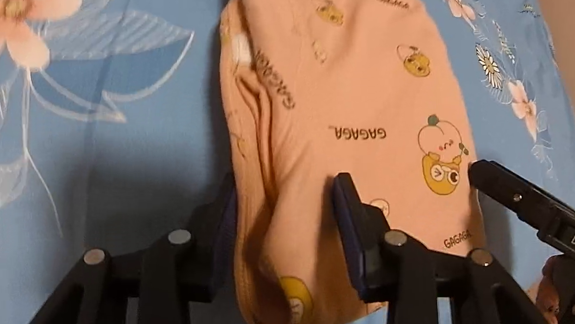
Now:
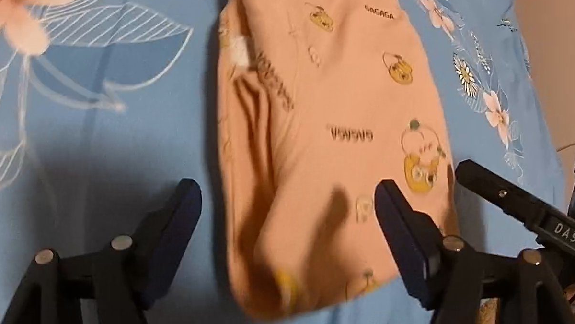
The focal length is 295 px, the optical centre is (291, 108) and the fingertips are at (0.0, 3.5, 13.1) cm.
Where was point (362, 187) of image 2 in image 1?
[374, 189]
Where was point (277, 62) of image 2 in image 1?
[276, 59]
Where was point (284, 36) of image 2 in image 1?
[285, 32]
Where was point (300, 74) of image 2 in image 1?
[302, 71]
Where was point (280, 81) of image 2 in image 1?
[279, 79]
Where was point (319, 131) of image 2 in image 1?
[324, 130]
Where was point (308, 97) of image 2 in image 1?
[312, 95]
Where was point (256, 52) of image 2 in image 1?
[255, 50]
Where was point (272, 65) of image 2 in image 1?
[270, 62]
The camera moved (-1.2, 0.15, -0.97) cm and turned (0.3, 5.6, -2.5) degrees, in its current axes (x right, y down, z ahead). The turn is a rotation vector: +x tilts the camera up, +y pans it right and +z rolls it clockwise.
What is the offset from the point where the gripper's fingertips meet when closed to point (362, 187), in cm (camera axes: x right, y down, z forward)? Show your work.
Match in image 1: (374, 189)
Lens distortion: small
Corrected for the turn = (374, 189) rotated by (-0.3, -5.6, 2.5) degrees = (340, 192)
Disparity in x = 340 - 362 = -22 px
Pixels from centre = 340 - 291 = 49 px
Depth = (focal length × move right - pixels from centre × move ahead) / disparity = (295 × (-1.2) - 49 × (-0.97)) / (-22) = (-354 - (-47.53)) / (-22) = -306.47 / (-22) = 13.9 cm
Right of the camera ≈ 3.5 cm
Down from the camera ≈ 3.9 cm
Offset = (right, down, depth) - fingertips = (3.5, 3.9, 13.9) - (0.0, 3.5, 13.1) = (3.5, 0.4, 0.8) cm
If I closed now, would that point be between the fingertips? maybe
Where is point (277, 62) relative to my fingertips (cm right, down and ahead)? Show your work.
Match in image 1: (276, 59)
Lens distortion: small
Corrected for the turn = (276, 59) rotated by (-0.3, -5.6, 2.5) degrees = (249, 59)
Disparity in x = 249 - 277 = -28 px
Pixels from centre = 249 - 291 = -42 px
Depth = (focal length × move right - pixels from centre × move ahead) / disparity = (295 × (-1.2) - (-42) × (-0.97)) / (-28) = (-354 - 40.74) / (-28) = -394.74 / (-28) = 14.1 cm
Right of the camera = (x - centre x) × depth / focal length = (277 - 291) × 14.1 / 295 = -0.7 cm
Down from the camera = (y - centre y) × depth / focal length = (62 - 108) × 14.1 / 295 = -2.2 cm
Offset = (right, down, depth) - fingertips = (-0.7, -2.2, 14.1) - (0.0, 3.5, 13.1) = (-0.7, -5.7, 1.0) cm
If I closed now, would that point be between the fingertips? no
